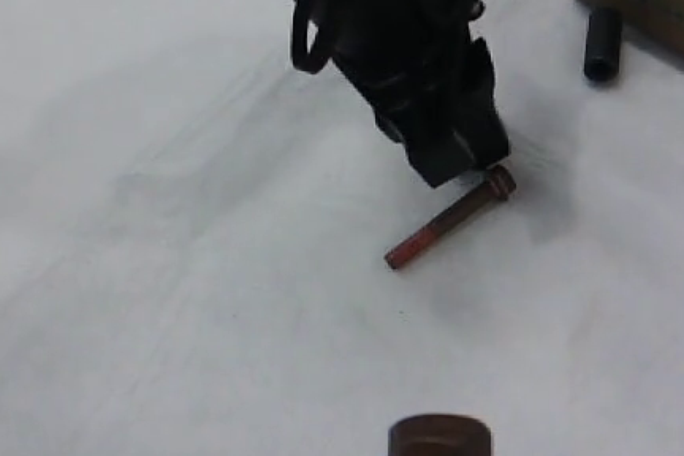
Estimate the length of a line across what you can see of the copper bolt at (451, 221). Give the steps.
True size: about 7.5 cm
Edges: (393, 269), (511, 174)
Size in the image = sqrt((511 - 393)^2 + (269 - 174)^2) = 151 px
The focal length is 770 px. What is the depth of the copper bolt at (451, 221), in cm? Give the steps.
Distance from the camera = focal length * true size / size in the image = 770 * 7.5 / 151 = 38.2 cm
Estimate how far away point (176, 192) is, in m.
0.411
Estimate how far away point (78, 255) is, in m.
0.403
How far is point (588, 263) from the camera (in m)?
0.371
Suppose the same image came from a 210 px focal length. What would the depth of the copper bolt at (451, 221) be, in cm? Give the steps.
Distance from the camera = focal length * true size / size in the image = 210 * 7.5 / 151 = 10.4 cm
